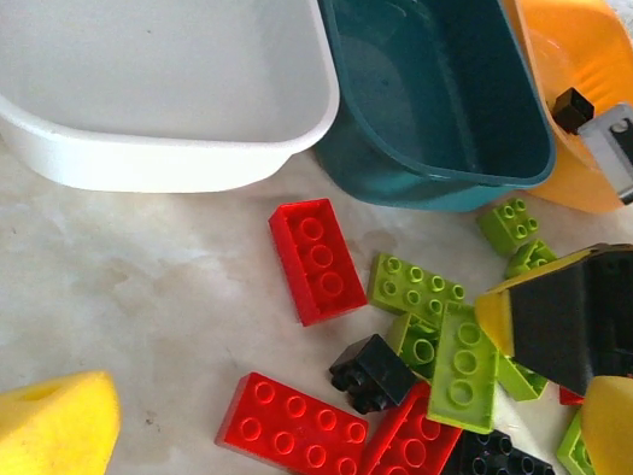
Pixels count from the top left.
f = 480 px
In this shot, the vertical image direction of the lime-green plastic brick at (466, 359) with respect to the white tub at (144, 62) is down.
In the image, the white tub at (144, 62) is, relative to the lime-green plastic brick at (466, 359), on the left.
Horizontal move in the image needed to bring the lime-green plastic brick at (466, 359) to the red lego at (326, 288): left.
the depth move for the dark teal tub at (441, 128) to reach the lime-green plastic brick at (466, 359), relative to the camera, is closer
Horizontal move in the image needed to bring the white tub at (144, 62) to the dark teal tub at (441, 128): right.
Considering only the image's vertical axis, the way the lime-green plastic brick at (466, 359) lies from the dark teal tub at (441, 128) is down.
